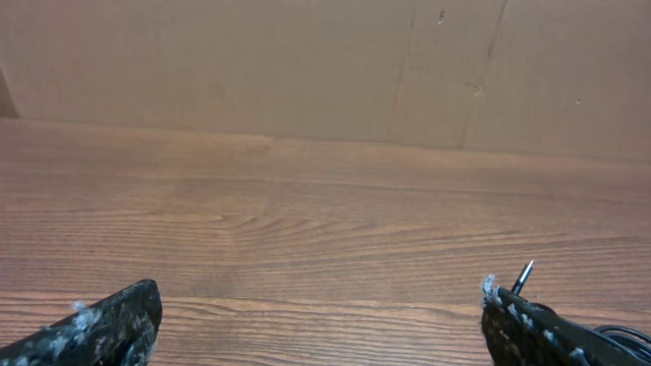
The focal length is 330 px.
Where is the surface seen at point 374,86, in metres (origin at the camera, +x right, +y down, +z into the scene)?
(0.085, -0.170, 0.582)

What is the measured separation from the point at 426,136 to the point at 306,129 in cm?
22.8

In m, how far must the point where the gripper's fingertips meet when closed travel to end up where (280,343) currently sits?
0.195

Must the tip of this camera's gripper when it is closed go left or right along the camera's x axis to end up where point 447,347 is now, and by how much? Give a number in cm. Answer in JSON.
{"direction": "right", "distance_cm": 10.1}

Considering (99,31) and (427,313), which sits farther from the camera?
(99,31)

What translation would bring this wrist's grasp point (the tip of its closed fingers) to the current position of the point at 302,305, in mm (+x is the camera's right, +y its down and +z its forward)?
(-20, 75, 200)

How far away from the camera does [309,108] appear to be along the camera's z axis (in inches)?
23.48

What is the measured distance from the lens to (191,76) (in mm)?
563

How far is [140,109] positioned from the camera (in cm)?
58.7

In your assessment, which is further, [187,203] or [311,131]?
[311,131]

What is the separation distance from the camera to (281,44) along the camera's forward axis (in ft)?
1.779

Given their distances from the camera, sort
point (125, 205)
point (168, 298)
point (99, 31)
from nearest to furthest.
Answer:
1. point (168, 298)
2. point (125, 205)
3. point (99, 31)

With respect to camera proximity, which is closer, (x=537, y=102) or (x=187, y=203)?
(x=187, y=203)

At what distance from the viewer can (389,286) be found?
1.059 ft

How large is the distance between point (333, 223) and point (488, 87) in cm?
40.3

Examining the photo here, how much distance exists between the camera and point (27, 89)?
56.7 centimetres

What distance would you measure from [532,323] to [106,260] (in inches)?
14.17

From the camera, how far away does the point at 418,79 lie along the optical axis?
577 mm

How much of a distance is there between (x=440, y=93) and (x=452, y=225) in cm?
27.9

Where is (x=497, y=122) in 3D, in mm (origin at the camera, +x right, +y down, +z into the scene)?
(324, -115, 621)

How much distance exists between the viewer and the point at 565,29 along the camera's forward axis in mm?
546

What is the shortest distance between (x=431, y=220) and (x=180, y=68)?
18.54 inches

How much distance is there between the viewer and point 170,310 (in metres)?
0.278

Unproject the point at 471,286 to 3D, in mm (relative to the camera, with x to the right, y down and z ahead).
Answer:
(146, 104, 332)

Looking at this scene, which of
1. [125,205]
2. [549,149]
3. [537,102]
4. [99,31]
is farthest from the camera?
[549,149]

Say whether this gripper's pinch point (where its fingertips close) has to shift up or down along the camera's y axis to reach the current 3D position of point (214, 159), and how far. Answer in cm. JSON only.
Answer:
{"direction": "up", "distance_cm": 7.2}

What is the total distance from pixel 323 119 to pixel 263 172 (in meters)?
0.175
